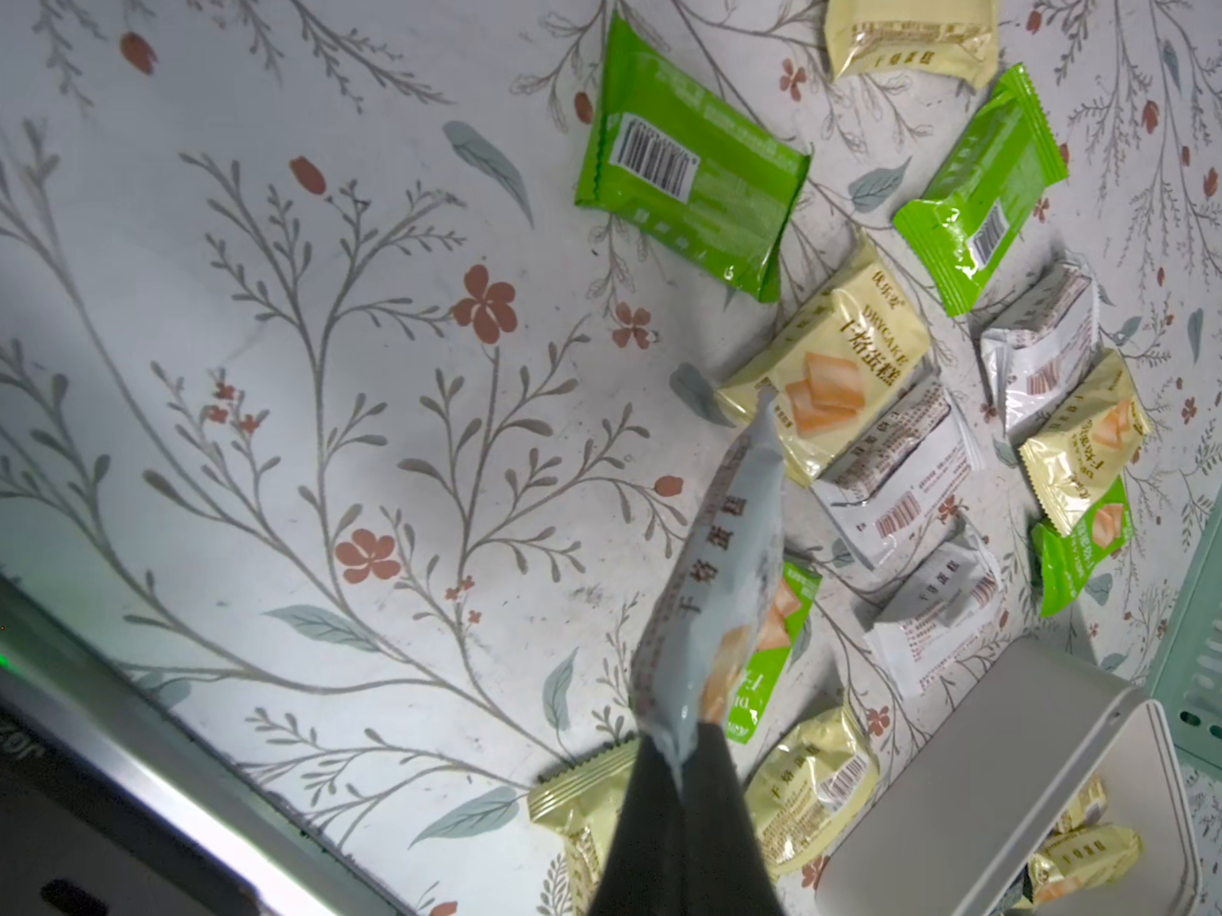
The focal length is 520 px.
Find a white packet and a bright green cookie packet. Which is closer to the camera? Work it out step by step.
White packet: at (944, 604), depth ≈ 23.7 cm
Bright green cookie packet: at (1071, 553), depth ≈ 27.5 cm
Compare the depths: 23.7 < 27.5
Closer to the camera: white packet
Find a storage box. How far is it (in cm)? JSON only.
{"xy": [1051, 719], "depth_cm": 25.2}
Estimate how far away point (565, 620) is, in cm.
18.1
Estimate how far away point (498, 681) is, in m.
0.174
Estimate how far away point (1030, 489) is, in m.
0.279
